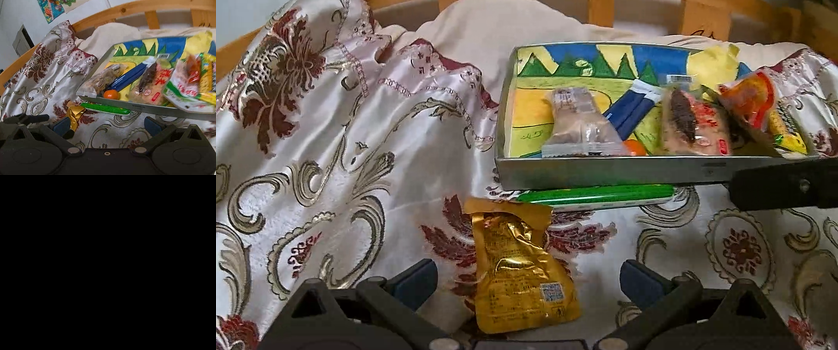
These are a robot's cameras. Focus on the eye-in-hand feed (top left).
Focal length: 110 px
1. Would you say pixel x=137, y=76 lies more than 45 centimeters from where the camera is?
A) No
B) Yes
A)
2. What's the depth to the gold pouch located at x=75, y=116?
A) 18.4 centimeters
B) 41.3 centimeters
C) 12.2 centimeters
D) 27.5 centimeters
D)
3. Determine the additional camera distance of the orange fruit located at x=111, y=94 over the tray located at x=129, y=105.
A) 5.9 centimeters
B) 3.2 centimeters
C) 11.0 centimeters
D) 1.7 centimeters
B)
4. What distance separates pixel x=33, y=47 from the camera?
A) 14.8 centimeters
B) 27.4 centimeters
C) 50.8 centimeters
C)
